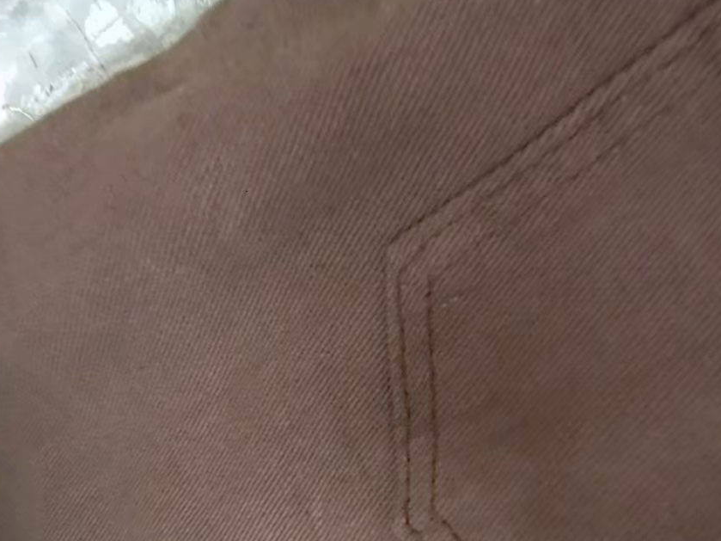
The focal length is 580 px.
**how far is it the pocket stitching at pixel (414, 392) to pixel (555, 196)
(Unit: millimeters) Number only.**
47

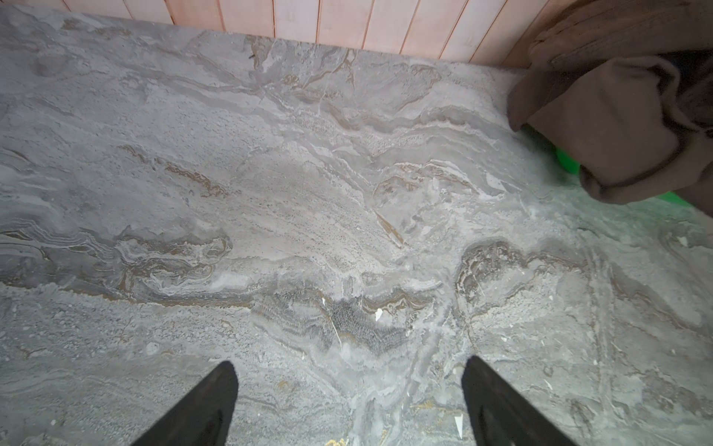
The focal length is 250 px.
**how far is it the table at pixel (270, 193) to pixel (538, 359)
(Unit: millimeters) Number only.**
368

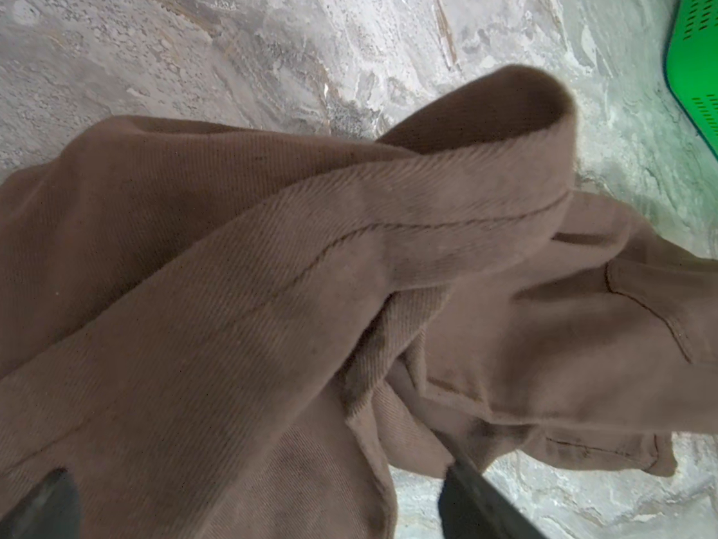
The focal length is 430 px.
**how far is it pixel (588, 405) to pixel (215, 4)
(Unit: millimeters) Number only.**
339

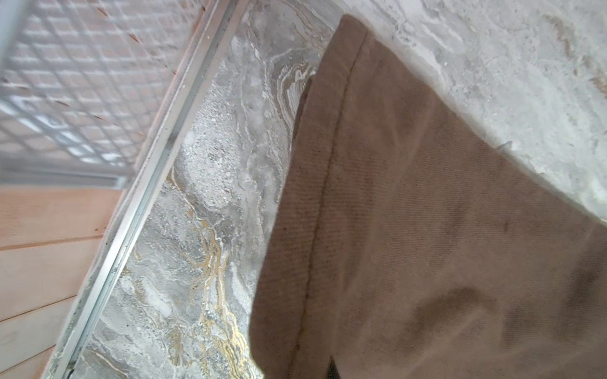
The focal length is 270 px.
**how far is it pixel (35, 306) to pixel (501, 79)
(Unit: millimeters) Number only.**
449

